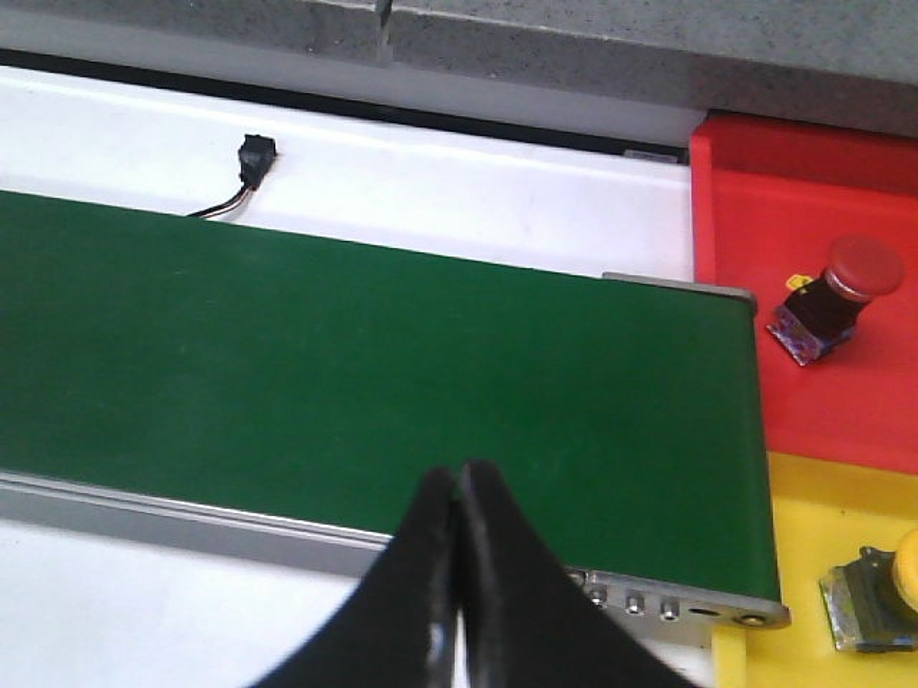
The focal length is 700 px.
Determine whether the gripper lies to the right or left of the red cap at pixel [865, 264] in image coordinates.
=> Left
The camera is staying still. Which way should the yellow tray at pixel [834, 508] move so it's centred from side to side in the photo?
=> Left
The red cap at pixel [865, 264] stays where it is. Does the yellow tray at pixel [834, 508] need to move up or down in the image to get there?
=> Up
